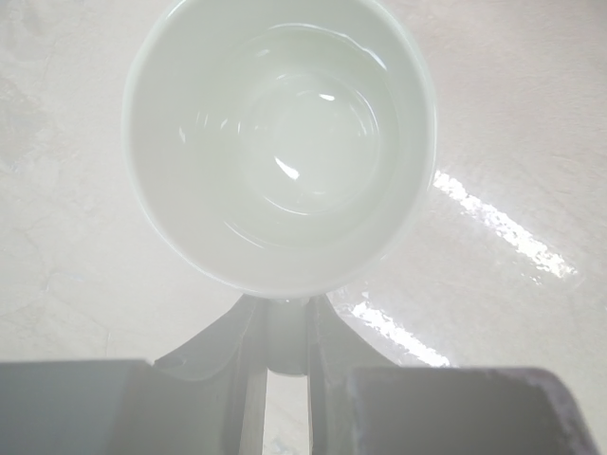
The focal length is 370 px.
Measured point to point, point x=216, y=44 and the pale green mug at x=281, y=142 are 0.056 meters apart.
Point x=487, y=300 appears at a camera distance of 0.189 meters.
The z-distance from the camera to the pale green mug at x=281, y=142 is 0.169 meters.
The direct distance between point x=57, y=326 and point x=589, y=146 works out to 0.306 meters.
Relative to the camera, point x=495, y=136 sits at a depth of 0.177 meters.
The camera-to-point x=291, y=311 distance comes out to 0.120 meters.
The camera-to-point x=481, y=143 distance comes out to 0.178 meters.
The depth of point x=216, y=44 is 0.120 meters.
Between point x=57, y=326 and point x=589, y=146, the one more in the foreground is point x=589, y=146.
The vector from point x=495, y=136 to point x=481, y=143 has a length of 0.007 meters.
